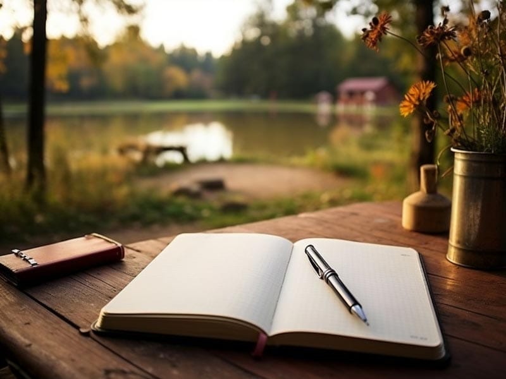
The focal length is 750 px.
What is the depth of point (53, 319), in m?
0.667
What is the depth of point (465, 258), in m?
0.807
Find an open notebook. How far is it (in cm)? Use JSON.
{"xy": [281, 296], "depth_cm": 67.7}
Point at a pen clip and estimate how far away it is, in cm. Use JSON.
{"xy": [314, 263], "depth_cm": 74.1}
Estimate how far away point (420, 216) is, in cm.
95.4
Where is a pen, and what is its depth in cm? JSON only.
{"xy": [334, 282], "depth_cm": 68.1}
